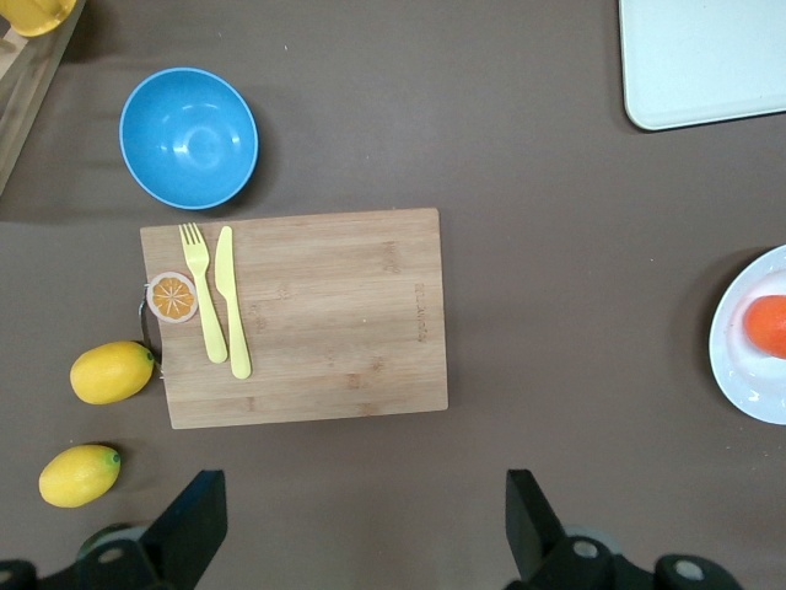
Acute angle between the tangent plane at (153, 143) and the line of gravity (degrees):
39
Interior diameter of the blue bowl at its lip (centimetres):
12
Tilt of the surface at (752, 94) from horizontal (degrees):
1
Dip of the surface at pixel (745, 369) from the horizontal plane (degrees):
18
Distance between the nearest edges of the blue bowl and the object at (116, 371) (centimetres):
16
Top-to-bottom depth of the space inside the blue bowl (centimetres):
4
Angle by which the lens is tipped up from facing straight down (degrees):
9
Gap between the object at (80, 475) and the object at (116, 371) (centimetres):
6
